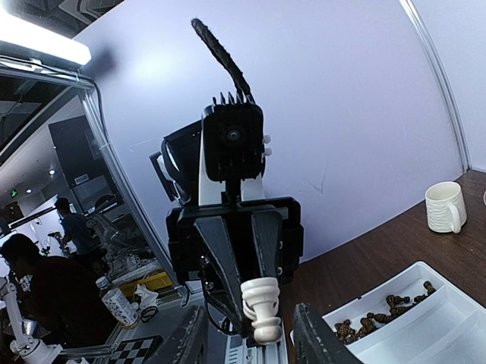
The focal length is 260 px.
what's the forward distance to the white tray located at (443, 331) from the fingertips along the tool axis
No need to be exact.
I'd say 0.09 meters.

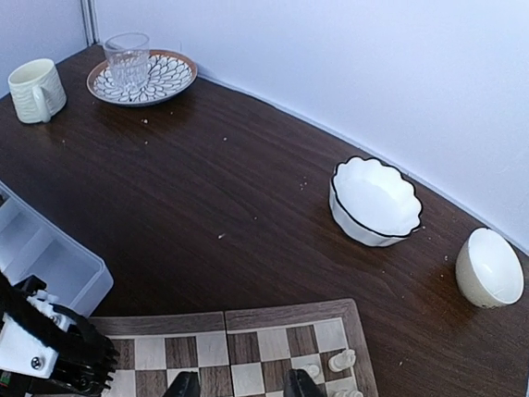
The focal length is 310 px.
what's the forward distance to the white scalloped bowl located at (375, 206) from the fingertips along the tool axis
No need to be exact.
I'd say 0.33 meters.

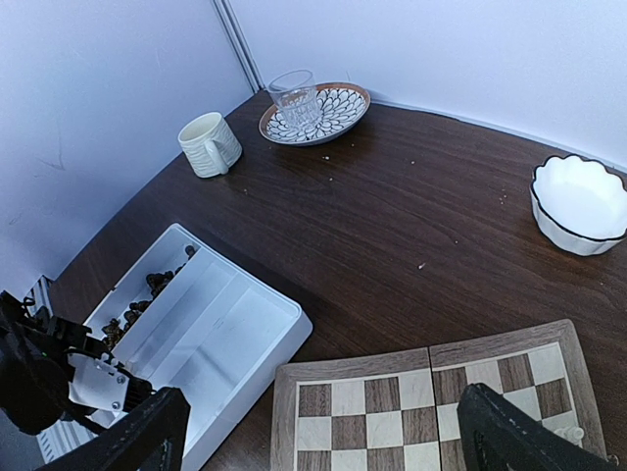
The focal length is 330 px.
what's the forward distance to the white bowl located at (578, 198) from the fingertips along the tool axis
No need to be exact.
I'd say 0.26 meters.

